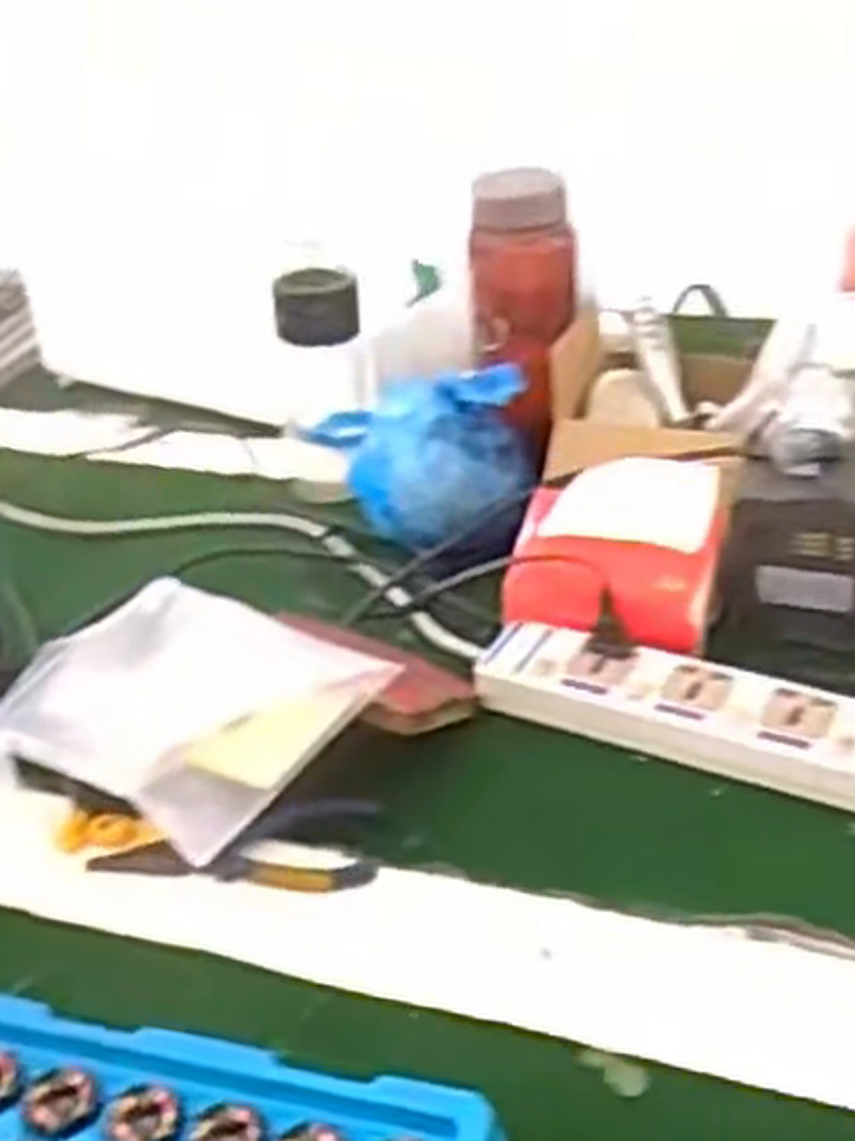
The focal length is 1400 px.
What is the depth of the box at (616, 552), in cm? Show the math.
Endpoints: (505, 571), (716, 571)
Real size ≈ 12.5 cm
Apparent size = 716 − 505 = 211 px
Distance = focal length × real size / apparent size = 1400 × 12.5 / 211 = 82.9 cm
